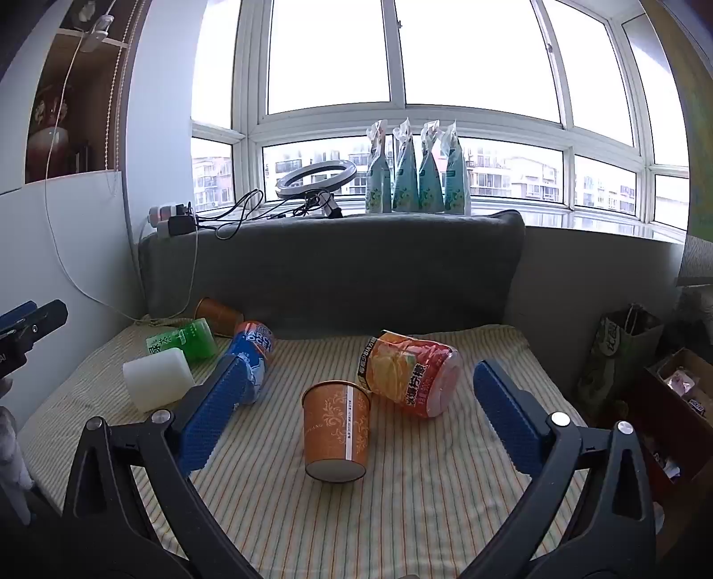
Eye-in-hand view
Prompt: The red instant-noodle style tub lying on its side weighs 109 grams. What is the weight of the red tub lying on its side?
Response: The red tub weighs 109 grams.

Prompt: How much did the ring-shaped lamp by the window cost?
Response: I can't tell the lamp's price from a photo.

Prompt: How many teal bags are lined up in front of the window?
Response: Four teal bags

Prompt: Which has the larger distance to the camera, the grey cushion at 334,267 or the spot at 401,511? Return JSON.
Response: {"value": "grey cushion"}

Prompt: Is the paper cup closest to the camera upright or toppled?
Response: Upright

